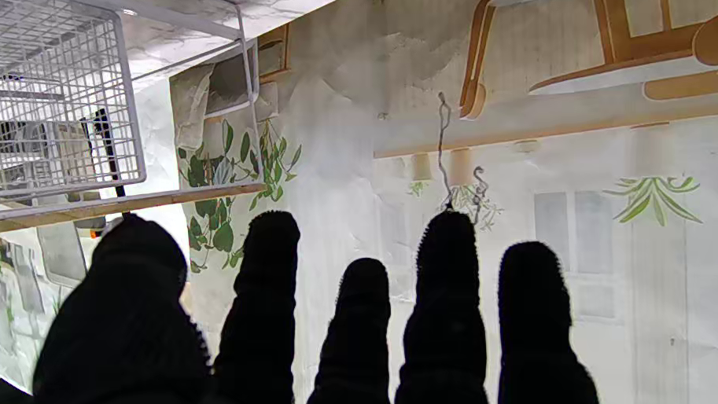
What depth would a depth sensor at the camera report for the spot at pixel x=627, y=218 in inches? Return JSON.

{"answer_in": 19.0}

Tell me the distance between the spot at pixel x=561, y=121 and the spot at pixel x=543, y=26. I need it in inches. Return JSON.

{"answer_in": 4.8}

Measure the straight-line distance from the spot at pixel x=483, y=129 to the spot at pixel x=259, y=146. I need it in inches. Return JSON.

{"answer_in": 17.1}

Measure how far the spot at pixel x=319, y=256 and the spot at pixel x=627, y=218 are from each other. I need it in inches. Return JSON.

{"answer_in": 17.8}

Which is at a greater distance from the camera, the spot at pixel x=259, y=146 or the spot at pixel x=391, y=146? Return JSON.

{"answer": "spot at pixel x=259, y=146"}

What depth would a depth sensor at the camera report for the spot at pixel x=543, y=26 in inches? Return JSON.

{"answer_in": 21.4}

